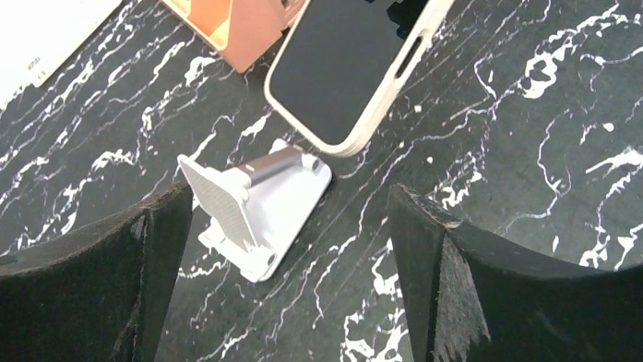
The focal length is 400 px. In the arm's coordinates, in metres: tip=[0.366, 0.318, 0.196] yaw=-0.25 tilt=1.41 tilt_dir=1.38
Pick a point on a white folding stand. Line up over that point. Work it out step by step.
White folding stand: pixel (271, 207)
Spot straight below the gripper: (383, 281)
Offset right in the picture: about -0.087 m
Offset up in the picture: about 0.066 m
Picture right, in the arm's axes = (cos(yaw), sin(yaw)) = (cos(-0.25), sin(-0.25)) = (0.969, -0.247)
Picture up, in the arm's axes = (-sin(yaw), cos(yaw)) = (0.247, 0.969)
Move = offset right * picture right + offset up * picture up = -0.087 * (0.969, -0.247) + 0.066 * (0.247, 0.969) = (-0.068, 0.085) m
Target = tip + move = (0.366, 0.318) + (-0.068, 0.085) = (0.298, 0.403) m
Distance to move = sqrt((-0.068)^2 + 0.085^2) = 0.109 m
Lined up before the move (within 0.02 m)? 0.109 >= 0.02, so no
